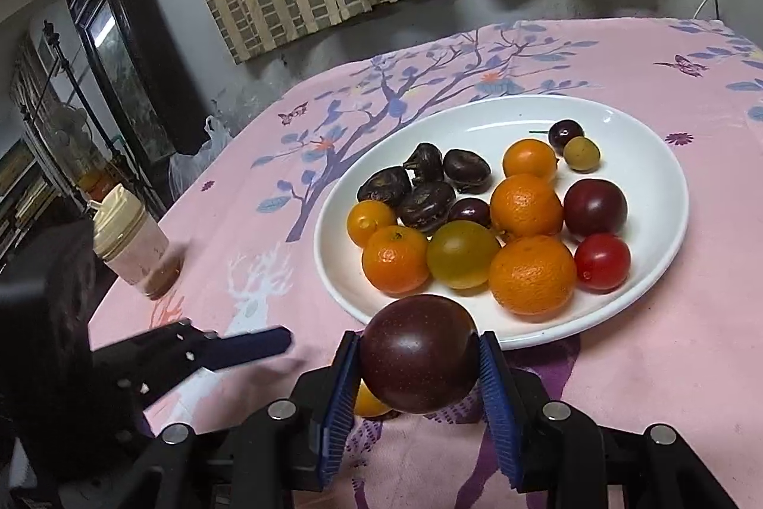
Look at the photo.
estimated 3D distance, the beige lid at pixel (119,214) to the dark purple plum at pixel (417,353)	37.5 cm.
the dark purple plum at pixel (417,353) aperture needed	3.8 cm.
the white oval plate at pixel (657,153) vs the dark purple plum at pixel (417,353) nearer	The dark purple plum.
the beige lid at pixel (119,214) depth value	29.1 cm.
